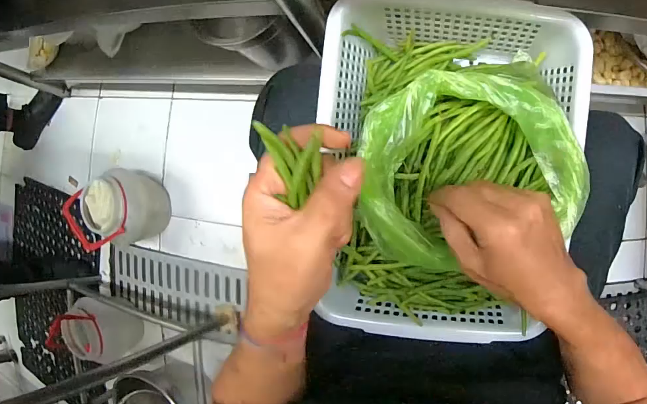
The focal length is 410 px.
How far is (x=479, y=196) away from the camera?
0.936 feet

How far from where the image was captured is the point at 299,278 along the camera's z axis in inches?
9.92

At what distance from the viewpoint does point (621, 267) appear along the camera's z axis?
0.73 m

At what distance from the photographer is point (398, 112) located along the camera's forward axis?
32.1cm

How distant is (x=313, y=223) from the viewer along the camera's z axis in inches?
9.57

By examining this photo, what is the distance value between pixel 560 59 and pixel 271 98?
32.4cm

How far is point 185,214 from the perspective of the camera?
992 millimetres

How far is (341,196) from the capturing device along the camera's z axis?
0.801 feet

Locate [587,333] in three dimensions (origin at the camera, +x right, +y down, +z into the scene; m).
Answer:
(0.218, 0.129, 0.289)

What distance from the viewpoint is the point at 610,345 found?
29.3cm

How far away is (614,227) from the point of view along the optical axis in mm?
353

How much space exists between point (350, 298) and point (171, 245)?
2.207ft

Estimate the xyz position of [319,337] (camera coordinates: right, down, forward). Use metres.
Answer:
(-0.010, 0.150, 0.432)

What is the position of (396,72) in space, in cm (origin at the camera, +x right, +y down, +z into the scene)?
(7.8, -14.0, 41.9)
